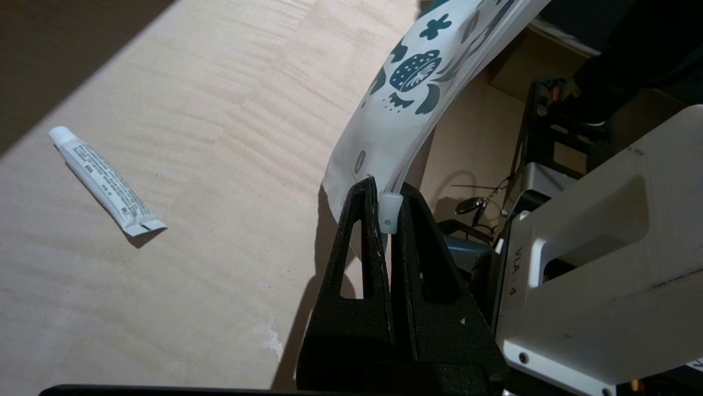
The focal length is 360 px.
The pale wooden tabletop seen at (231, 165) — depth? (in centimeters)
The camera is 20.5 cm from the pale wooden tabletop seen at (231, 165).
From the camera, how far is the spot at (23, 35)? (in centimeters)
20.9 cm.
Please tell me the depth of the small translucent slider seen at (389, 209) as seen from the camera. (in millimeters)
The camera is 111 mm from the small translucent slider seen at (389, 209).
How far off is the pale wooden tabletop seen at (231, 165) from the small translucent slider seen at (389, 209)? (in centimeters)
It comes to 12.6 cm.
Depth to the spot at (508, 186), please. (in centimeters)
Roughly 54.7 cm from the viewpoint.
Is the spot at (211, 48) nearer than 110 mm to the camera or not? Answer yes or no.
no
